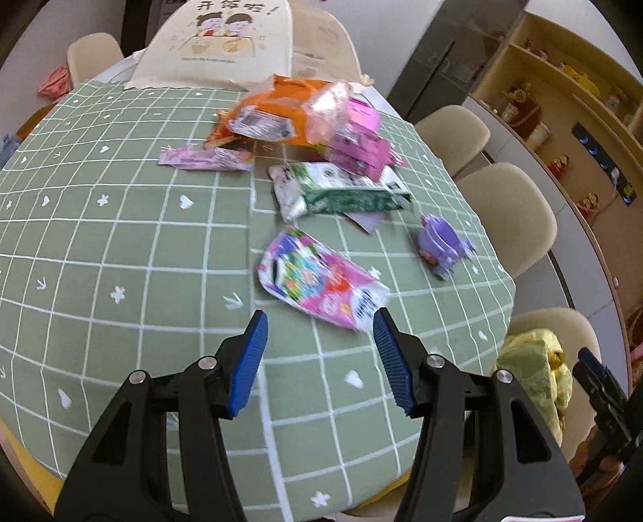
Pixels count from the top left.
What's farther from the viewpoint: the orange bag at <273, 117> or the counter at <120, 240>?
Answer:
orange bag
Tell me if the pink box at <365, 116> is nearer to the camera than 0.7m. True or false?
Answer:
true
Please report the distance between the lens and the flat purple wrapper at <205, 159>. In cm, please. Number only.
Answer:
23.5
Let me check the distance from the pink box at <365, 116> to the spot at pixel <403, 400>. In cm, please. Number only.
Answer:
31.9
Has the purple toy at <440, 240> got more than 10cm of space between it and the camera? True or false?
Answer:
true
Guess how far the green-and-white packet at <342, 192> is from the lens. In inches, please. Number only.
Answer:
9.8
